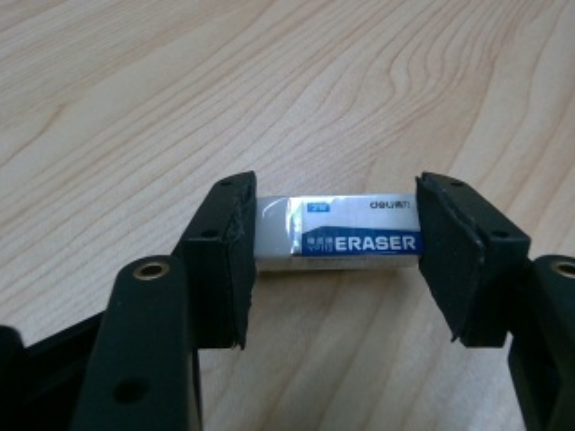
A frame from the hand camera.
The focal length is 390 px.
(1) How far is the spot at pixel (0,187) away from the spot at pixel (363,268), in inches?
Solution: 4.6
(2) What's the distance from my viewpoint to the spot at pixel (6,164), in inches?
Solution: 5.3
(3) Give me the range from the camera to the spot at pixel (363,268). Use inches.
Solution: 4.3
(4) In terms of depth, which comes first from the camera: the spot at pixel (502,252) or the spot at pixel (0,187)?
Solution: spot at pixel (502,252)
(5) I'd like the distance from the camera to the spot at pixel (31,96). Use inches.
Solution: 5.9
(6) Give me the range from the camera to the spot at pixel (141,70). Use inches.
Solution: 6.2
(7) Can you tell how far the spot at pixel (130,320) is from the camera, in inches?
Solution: 2.5
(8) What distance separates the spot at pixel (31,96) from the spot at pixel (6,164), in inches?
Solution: 1.2
